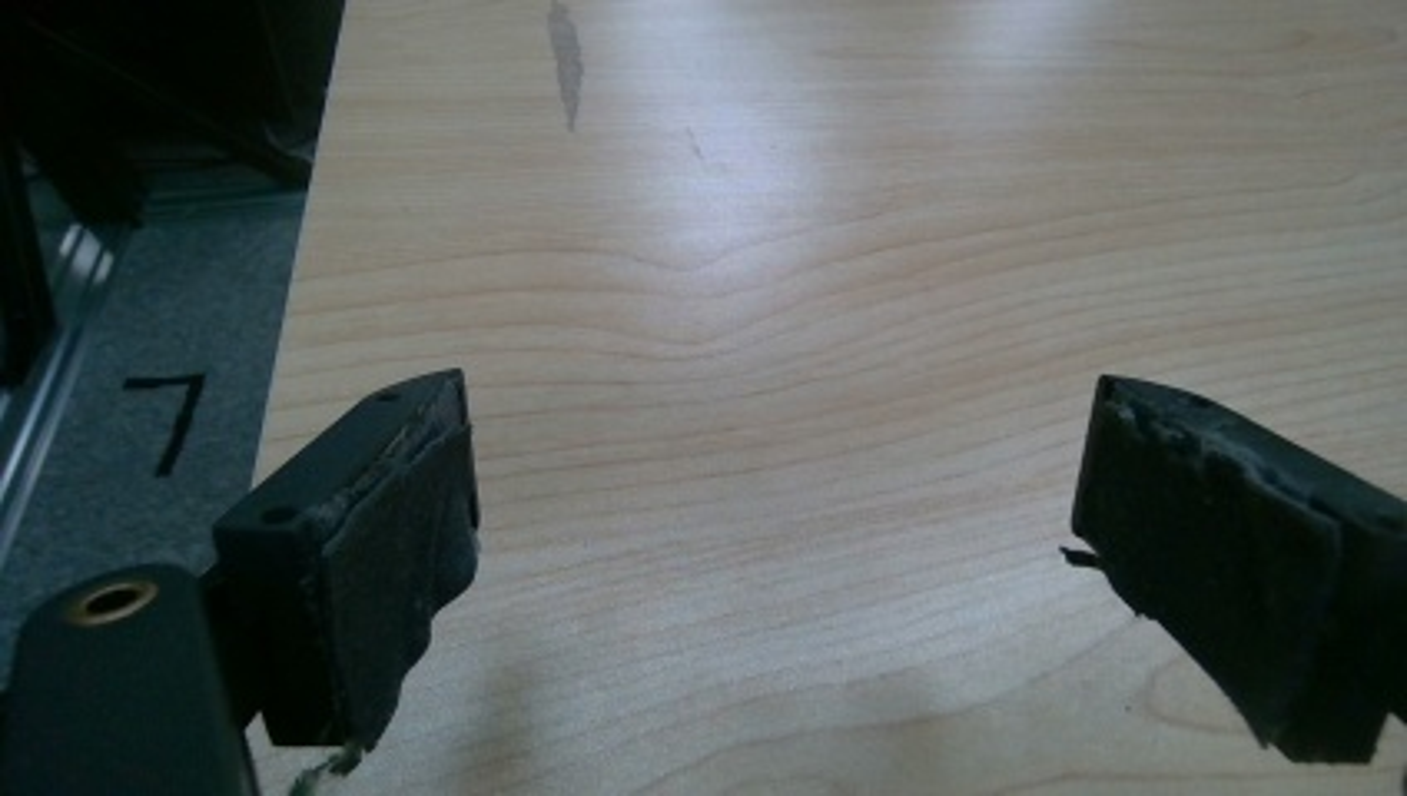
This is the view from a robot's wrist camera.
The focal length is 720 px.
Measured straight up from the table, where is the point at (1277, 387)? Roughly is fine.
Its height is 0 centimetres.
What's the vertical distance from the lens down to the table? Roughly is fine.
It's 12 centimetres up.
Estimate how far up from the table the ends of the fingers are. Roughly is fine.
The drop is 3 centimetres.
